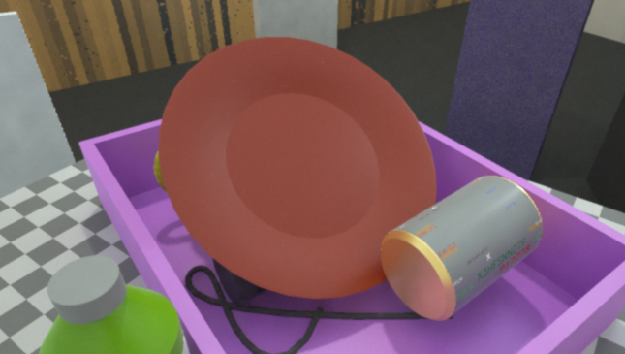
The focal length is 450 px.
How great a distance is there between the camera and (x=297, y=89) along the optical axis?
42.6 cm

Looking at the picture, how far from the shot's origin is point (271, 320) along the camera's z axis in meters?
0.36

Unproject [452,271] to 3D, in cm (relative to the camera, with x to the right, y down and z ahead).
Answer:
(9.3, 6.3, 29.5)

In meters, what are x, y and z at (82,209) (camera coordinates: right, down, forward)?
(-0.239, 0.034, 0.483)

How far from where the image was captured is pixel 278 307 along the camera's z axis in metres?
0.37

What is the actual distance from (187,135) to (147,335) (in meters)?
0.18

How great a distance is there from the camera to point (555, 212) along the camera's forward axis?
1.191ft

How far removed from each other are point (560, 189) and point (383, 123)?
5.160ft

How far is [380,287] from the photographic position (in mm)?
386

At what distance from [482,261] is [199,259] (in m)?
0.25

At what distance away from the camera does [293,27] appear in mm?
2095

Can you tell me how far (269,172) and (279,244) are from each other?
0.211 feet

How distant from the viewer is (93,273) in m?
0.21

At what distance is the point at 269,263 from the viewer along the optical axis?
0.34 meters

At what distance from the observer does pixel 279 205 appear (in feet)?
1.22

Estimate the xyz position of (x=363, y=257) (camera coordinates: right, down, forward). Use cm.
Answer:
(4.2, 6.6, 36.7)
